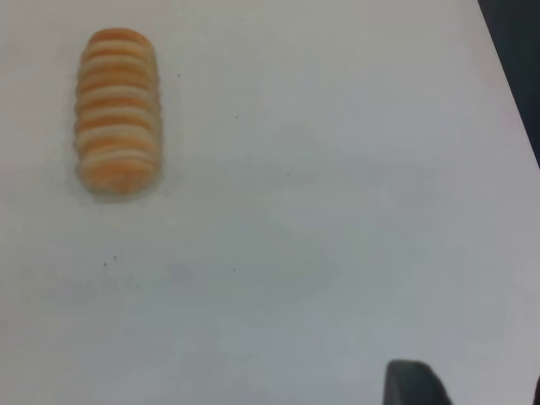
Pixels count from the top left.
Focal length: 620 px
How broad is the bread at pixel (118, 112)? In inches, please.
About 2.5 inches
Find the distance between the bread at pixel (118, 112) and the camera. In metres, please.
About 0.463 metres
